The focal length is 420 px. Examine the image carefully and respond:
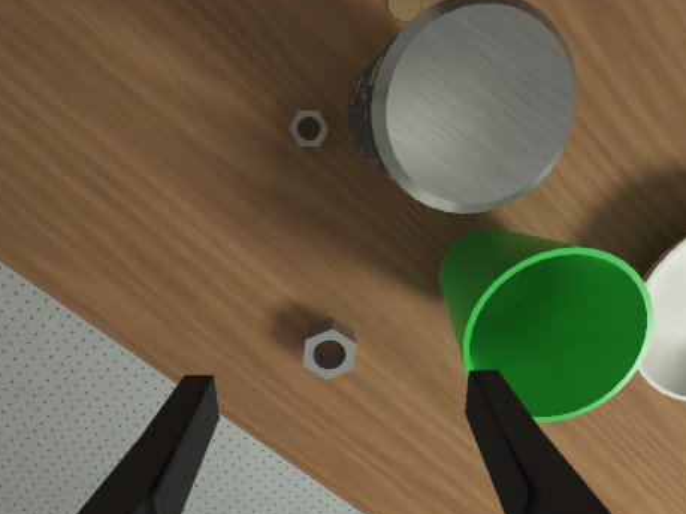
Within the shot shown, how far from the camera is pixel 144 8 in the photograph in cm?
21.9

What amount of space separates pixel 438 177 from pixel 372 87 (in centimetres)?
3.4

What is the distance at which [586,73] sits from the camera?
9.51 inches

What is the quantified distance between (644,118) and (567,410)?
0.180m

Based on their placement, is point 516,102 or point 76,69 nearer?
point 516,102

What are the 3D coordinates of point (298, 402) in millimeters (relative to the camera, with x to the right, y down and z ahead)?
(-32, 103, 300)

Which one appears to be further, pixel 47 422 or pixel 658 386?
pixel 47 422

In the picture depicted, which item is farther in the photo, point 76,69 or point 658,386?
point 658,386

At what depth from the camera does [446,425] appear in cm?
31.4

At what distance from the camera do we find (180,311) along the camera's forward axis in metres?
0.273

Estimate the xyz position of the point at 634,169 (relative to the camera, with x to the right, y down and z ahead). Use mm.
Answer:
(182, -55, 261)

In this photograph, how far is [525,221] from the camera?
0.878 feet

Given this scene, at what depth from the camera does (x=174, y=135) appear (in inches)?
9.43

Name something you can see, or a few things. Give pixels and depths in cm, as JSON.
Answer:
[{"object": "coin", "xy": [404, 2], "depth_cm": 22.3}, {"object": "nut", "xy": [332, 360], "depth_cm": 28.2}, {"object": "can", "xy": [468, 102], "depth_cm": 12.6}, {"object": "cup", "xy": [546, 319], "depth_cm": 25.6}]

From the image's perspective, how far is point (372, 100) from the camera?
12.8 centimetres

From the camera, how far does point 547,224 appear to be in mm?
269

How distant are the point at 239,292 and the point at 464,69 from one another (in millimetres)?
196

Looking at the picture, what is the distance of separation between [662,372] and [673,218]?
0.345ft
